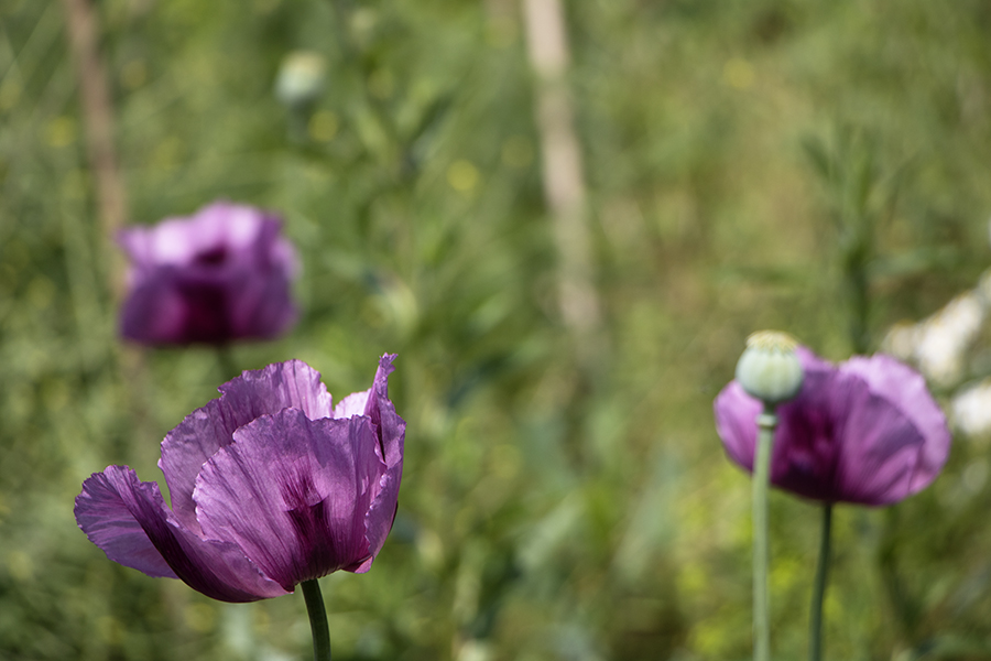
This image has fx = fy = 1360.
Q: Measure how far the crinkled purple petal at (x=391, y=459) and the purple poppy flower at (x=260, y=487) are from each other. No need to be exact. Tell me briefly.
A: Approximately 4 cm.
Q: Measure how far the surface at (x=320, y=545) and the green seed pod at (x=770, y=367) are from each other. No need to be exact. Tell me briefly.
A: Approximately 14 cm.
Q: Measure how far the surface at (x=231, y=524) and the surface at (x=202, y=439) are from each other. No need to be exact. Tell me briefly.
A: Approximately 3 cm.
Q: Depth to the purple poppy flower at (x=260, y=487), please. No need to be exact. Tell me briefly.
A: Roughly 38 cm.
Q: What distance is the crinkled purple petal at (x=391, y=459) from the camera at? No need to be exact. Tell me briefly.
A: Roughly 38 cm.
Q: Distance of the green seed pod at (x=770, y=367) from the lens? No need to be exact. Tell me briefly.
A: About 41 cm from the camera.
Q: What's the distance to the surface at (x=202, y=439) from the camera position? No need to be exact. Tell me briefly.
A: That's 39 cm.
